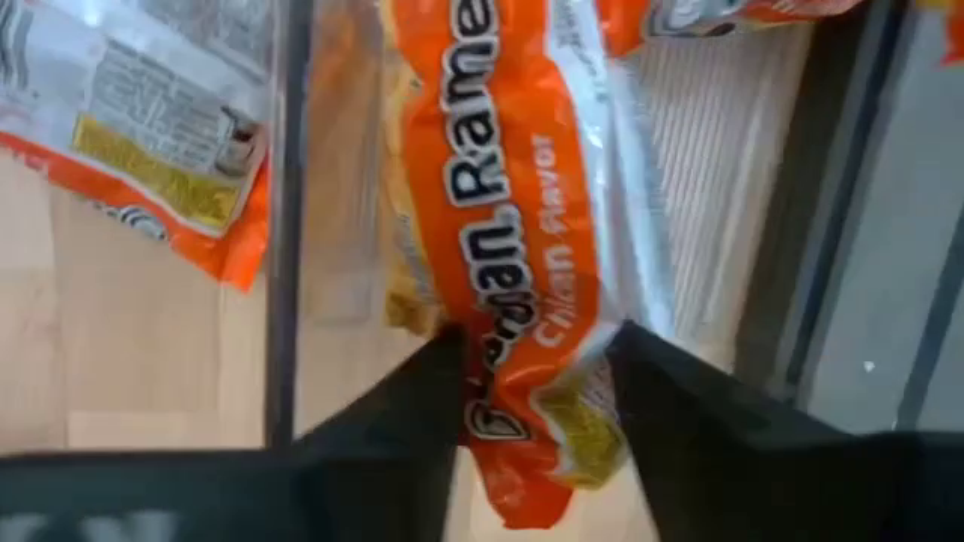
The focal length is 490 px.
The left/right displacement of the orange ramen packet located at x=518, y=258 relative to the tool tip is 3 mm left.
